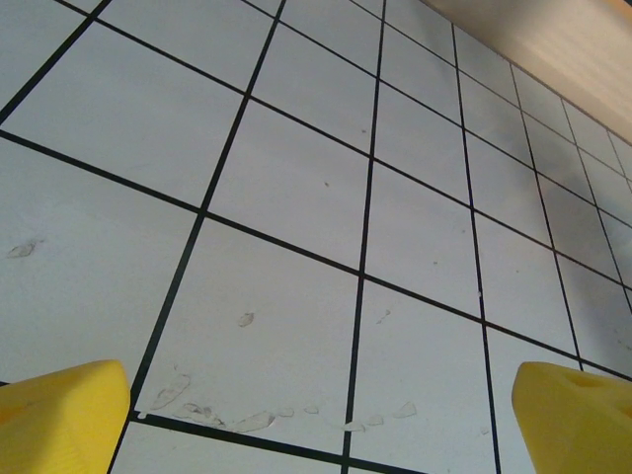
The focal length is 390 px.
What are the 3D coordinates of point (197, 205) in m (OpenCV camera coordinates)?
(-0.062, -0.018, 0.207)

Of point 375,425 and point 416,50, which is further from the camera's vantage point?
point 416,50

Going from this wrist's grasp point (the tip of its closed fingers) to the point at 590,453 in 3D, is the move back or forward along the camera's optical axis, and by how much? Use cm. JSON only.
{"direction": "back", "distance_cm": 2.3}

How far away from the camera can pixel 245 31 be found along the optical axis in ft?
0.956

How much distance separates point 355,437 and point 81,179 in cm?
18.1

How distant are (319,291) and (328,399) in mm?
56

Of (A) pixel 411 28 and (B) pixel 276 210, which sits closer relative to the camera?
(B) pixel 276 210

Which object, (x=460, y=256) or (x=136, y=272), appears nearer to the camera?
(x=136, y=272)

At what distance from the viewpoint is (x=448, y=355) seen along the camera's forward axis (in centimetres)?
24.0

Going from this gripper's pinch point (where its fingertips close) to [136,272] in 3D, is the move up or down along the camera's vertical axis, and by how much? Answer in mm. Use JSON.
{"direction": "up", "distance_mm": 19}

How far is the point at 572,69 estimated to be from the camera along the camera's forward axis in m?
0.545

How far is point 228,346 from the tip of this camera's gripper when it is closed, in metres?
0.098

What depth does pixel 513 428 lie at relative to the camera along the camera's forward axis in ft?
0.781

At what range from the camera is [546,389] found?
3.26 inches

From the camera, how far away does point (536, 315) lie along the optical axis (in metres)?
0.298

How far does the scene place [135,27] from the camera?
24.3 cm

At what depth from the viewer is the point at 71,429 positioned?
74mm

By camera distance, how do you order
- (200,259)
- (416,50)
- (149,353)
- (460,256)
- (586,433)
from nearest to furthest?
(586,433) → (149,353) → (200,259) → (460,256) → (416,50)

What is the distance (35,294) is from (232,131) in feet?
0.452

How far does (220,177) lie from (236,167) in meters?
0.013

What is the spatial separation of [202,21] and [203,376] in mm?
241

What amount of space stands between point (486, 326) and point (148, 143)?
0.243 m

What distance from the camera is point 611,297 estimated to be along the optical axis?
363mm

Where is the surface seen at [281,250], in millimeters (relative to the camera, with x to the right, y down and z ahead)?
(-18, 6, 218)

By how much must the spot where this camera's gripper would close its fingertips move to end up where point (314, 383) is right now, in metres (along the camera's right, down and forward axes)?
(-0.001, 0.037, 0.098)

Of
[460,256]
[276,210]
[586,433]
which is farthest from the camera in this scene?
[460,256]

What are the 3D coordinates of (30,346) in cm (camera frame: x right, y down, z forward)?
(-10.8, 4.1, 14.7)
